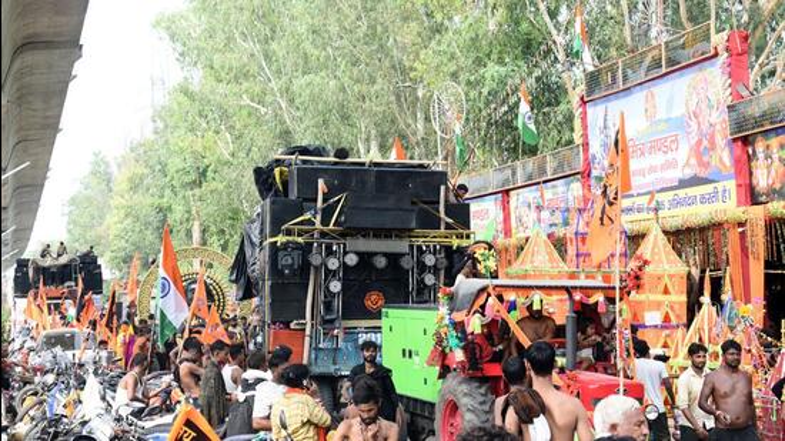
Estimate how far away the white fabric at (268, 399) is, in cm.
962.5
